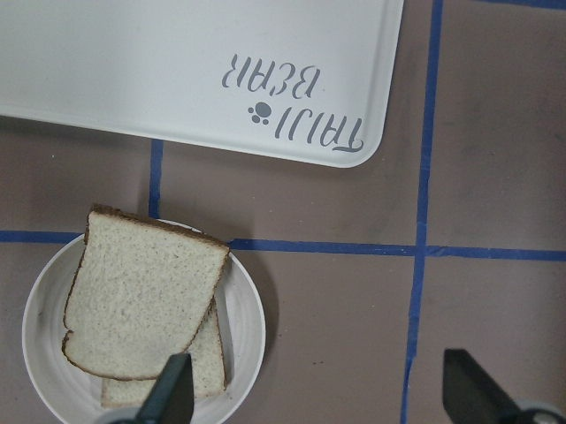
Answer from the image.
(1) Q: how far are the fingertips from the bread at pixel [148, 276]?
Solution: 195 mm
